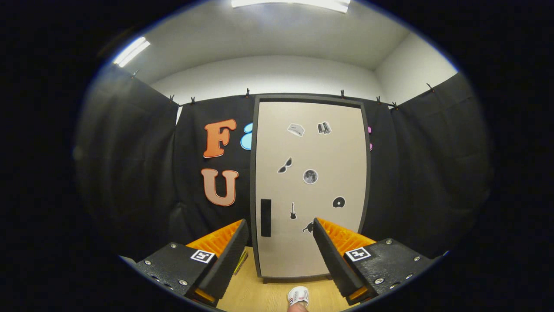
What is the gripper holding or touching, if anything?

Nothing, it looks empty.

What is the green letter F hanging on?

The F is orange, on black fabric.

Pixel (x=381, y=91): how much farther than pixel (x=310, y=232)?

Subtracting the depth of pixel (x=310, y=232) from that of pixel (x=381, y=91) gives 92.2 cm.

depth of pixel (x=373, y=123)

The camera is separated from pixel (x=373, y=123) by 97.6 cm.

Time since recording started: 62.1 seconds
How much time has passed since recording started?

62.1 seconds

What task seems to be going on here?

The gripper seems to be approaching a door, perhaps to open it.

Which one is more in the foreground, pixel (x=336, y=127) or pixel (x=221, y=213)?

Of the two, pixel (x=336, y=127) and pixel (x=221, y=213), the one nearest the camera is pixel (x=336, y=127).

